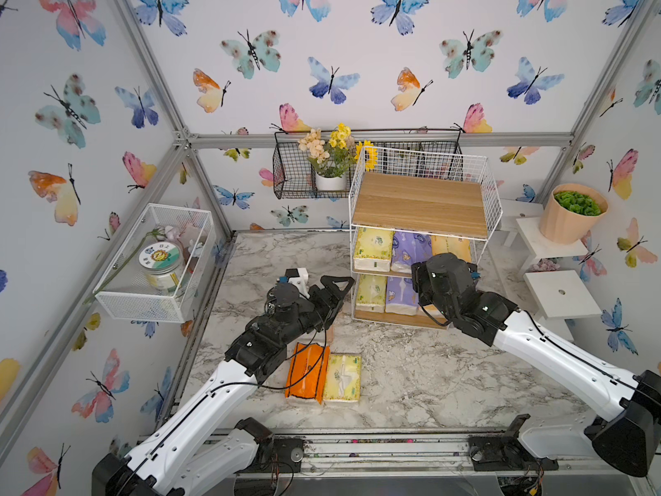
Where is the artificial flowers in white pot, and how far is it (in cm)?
(331, 165), 93.9 cm
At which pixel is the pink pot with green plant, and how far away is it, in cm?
(571, 212), 78.8 cm
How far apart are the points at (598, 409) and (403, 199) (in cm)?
51.3
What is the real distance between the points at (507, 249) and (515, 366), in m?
0.45
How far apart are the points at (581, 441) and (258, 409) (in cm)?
71.4
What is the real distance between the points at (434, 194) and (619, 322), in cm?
58.8
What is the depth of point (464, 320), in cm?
53.5
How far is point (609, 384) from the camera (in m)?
0.42
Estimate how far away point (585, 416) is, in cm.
51.9
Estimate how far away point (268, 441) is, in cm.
66.8
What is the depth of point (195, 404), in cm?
45.6
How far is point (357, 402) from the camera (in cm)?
80.2
